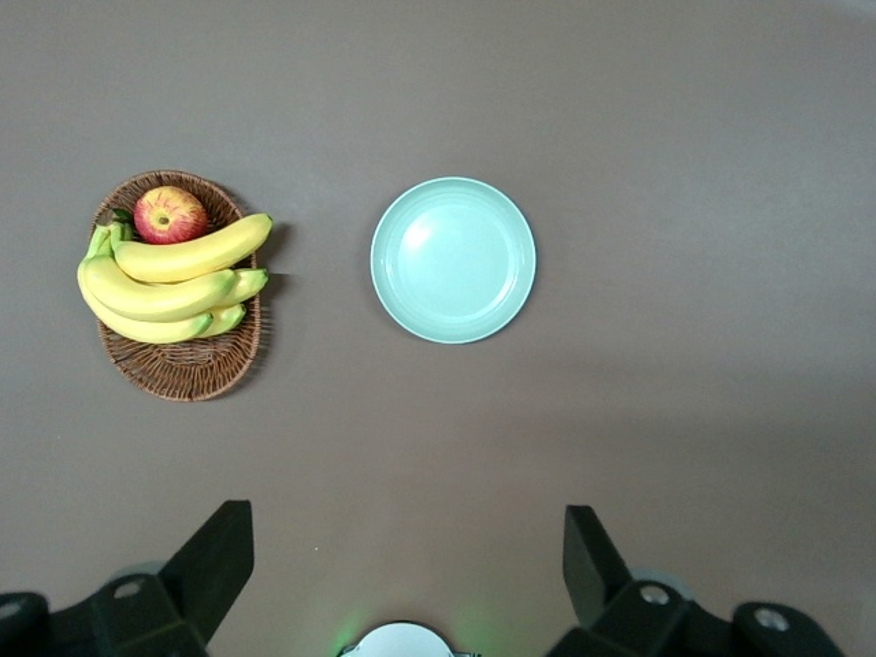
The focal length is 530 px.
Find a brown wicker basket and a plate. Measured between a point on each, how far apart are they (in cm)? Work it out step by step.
Brown wicker basket: pixel (196, 370), depth ≈ 67.6 cm
Plate: pixel (452, 245), depth ≈ 65.7 cm
Gap across the image ≈ 36.2 cm
Depth gap = 67.6 - 65.7 = 1.9 cm
Total distance = √(gap across the image² + depth gap²) = √(36.2² + 1.9²) = 36.2 cm
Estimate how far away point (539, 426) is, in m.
0.688
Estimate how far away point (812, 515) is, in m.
0.697
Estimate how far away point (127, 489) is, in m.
0.711
